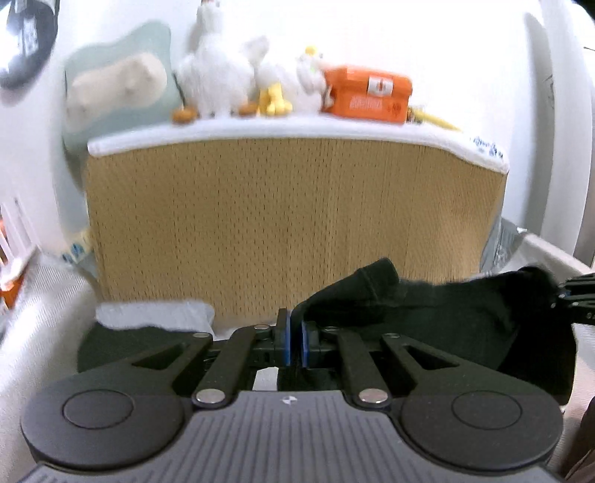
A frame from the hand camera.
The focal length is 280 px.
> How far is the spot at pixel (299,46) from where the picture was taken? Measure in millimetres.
543 millimetres
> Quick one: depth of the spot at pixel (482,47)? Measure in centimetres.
65.1 centimetres
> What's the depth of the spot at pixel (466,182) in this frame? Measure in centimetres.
61.6 centimetres
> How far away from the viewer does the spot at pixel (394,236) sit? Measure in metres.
0.606 metres
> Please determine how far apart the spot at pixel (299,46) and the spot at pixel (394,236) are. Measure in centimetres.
52.2 centimetres
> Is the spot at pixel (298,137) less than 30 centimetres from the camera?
no
